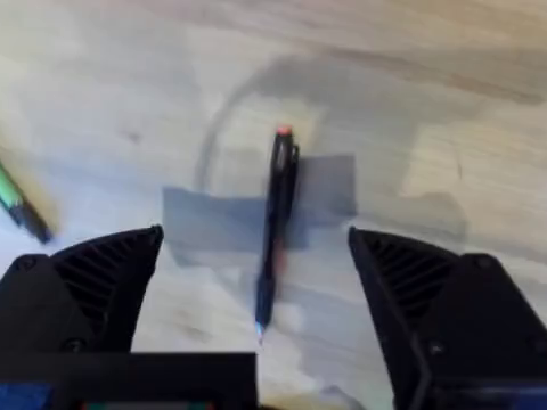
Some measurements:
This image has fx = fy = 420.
[request] Find the real distance, not the image one, between the surface at <205, 84> and the surface at <351, 112>. Answer in centimetres.
[reply] That's roughly 9.0 centimeters.
[request] Find the real distance, not the image one, between the surface at <313, 63> and the surface at <313, 198>. Answer in centimetres.
[reply] That's roughly 8.3 centimeters.
[request] Find the real distance, not the image one, between the surface at <327, 125> and the surface at <532, 292>. Answer in centimetres.
[reply] That's roughly 17.2 centimeters.
[request] the depth at the surface at <205, 84>? Answer in centimetres.
[reply] It's about 25.2 centimeters away.
[request] Judge whether the surface at <351, 112> lies more than 11 centimeters away from the camera.
[reply] yep
